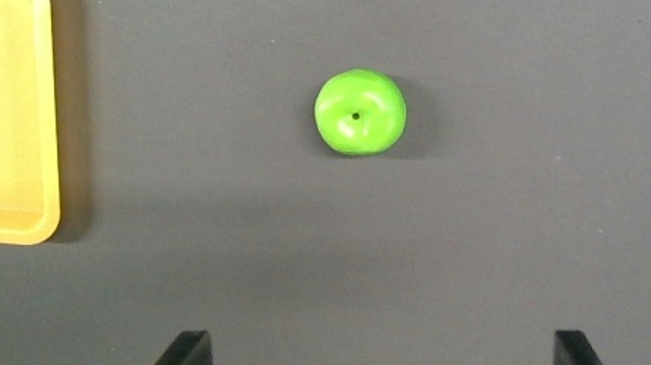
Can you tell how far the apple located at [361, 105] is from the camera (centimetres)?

48.6

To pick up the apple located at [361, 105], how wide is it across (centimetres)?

7.7

